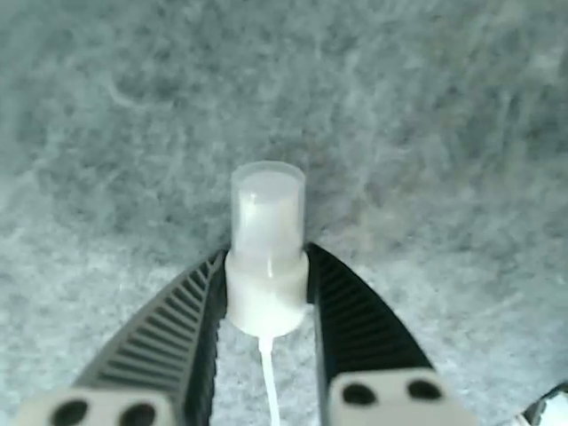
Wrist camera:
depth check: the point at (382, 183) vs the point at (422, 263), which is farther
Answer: The point at (422, 263)
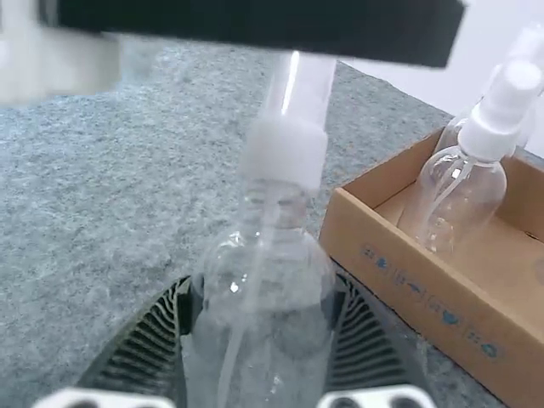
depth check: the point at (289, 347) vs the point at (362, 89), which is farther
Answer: The point at (362, 89)
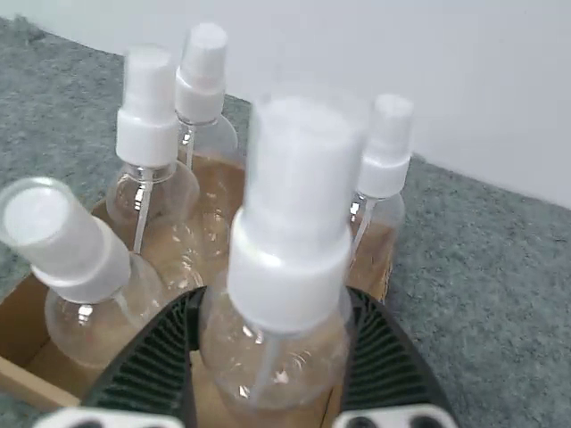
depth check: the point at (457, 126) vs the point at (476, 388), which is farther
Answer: The point at (457, 126)
